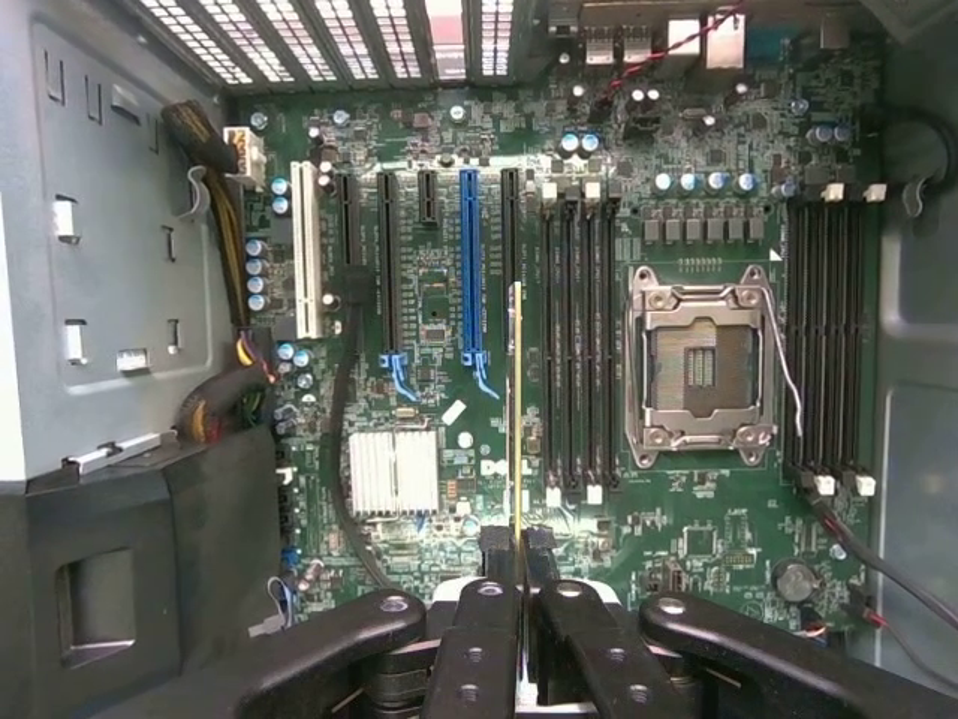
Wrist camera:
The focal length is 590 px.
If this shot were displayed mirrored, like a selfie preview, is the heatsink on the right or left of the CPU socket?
Right.
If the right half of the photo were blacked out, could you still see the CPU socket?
No.
